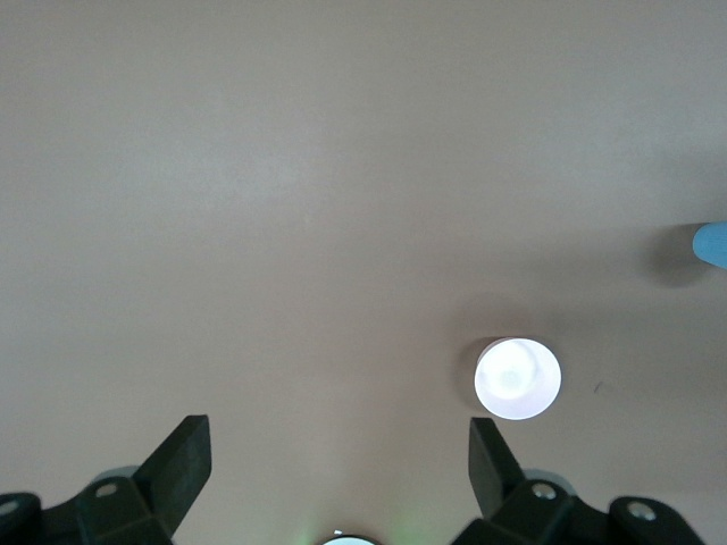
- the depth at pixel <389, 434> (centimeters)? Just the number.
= 67.4
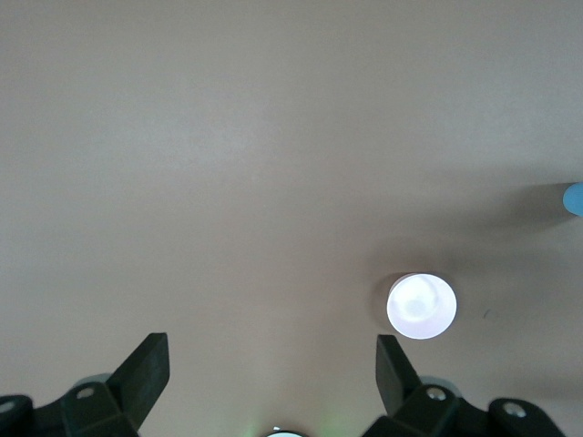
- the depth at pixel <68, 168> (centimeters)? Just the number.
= 65.2
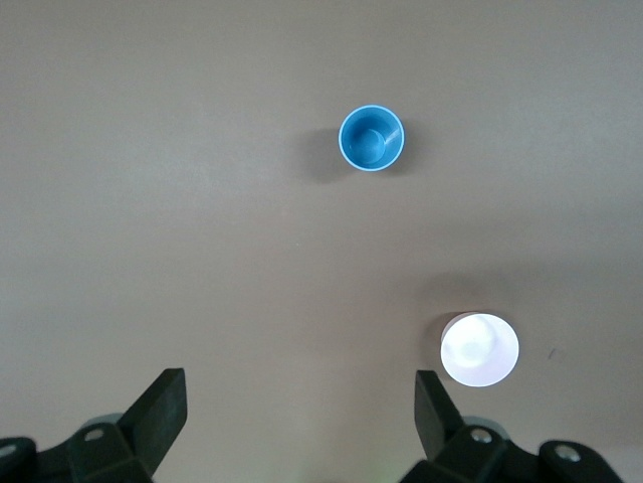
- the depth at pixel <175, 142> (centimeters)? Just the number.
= 61.2
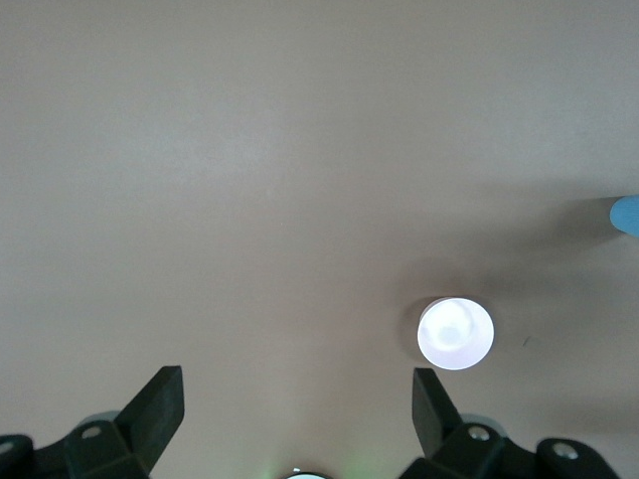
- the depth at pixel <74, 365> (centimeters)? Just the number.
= 69.4
